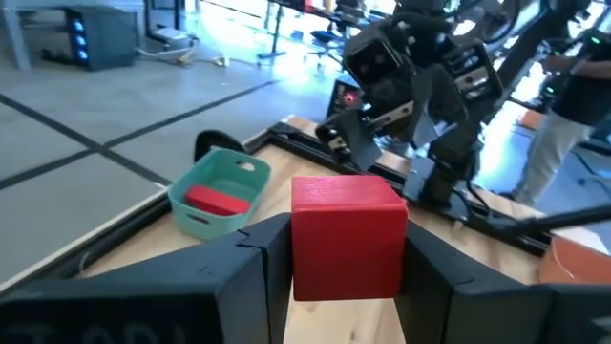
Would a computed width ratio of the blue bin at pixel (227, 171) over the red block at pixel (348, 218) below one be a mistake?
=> yes
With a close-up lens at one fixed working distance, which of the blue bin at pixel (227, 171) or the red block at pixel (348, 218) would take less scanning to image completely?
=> the red block
